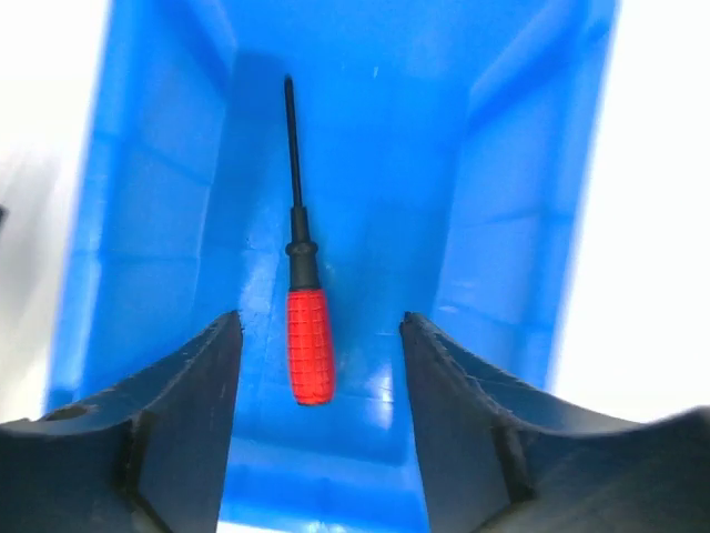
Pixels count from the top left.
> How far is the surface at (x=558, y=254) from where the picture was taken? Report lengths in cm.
15.1 cm
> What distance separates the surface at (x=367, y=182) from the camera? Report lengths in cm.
24.9 cm
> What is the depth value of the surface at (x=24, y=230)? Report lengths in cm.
23.9 cm
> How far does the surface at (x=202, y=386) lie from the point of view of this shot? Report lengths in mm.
98 mm
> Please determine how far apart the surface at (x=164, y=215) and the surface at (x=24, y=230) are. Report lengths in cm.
11.2 cm
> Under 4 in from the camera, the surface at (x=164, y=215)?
no
